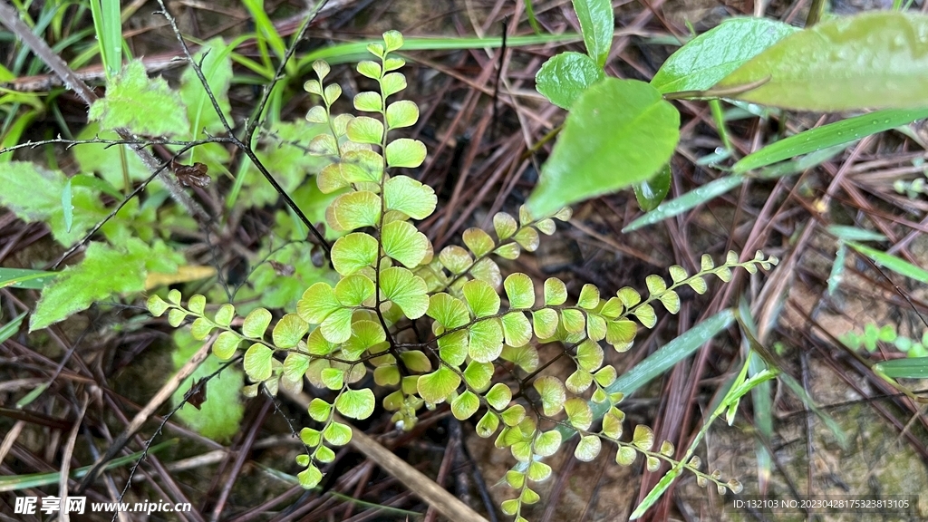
<question>camera to the spot at pixel <367, 117> distance pls
(Unit: centimetres) Reply in plain English.</question>
<answer>Measured from the camera, the spot at pixel <367, 117> is 19.5 cm away.</answer>
<question>Which is nearer to us in this shot, the spot at pixel <914, 46> or the spot at pixel <402, 153>? Reply in plain English.</question>
<answer>From the camera's viewpoint, the closer of the spot at pixel <914, 46> and the spot at pixel <402, 153> is the spot at pixel <914, 46>.</answer>
<question>Check whether the distance from the camera to the green leaflet seen at <607, 145> exceeds 5.9 cm.</question>
<answer>Yes</answer>
<question>Estimate how far the green leaflet seen at <607, 145> lies from the spot at pixel <601, 164> in the physical scene. (Unit: centimetres) Reply in plain English.</question>
<answer>The actual distance between the spot at pixel <601, 164> and the green leaflet seen at <607, 145> is close to 0.8 cm.</answer>
<question>From where this photo was taken, how far away is the spot at pixel <601, 164> (centimetres)? Reply in plain English.</question>
<answer>The spot at pixel <601, 164> lies at roughly 13.0 cm from the camera.</answer>
